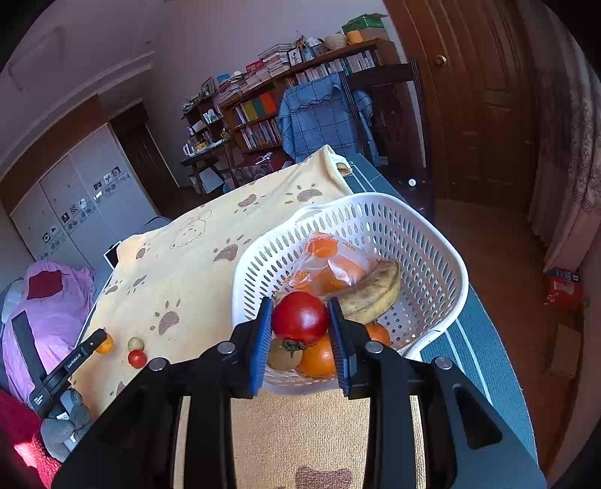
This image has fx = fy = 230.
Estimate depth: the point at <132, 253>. Around 0.529 m
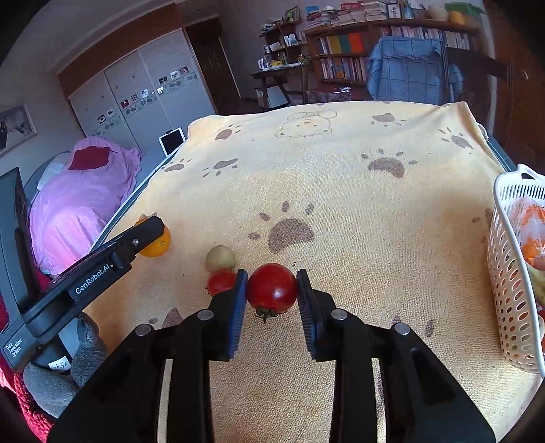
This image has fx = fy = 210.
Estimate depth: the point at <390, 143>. Around 0.241 m
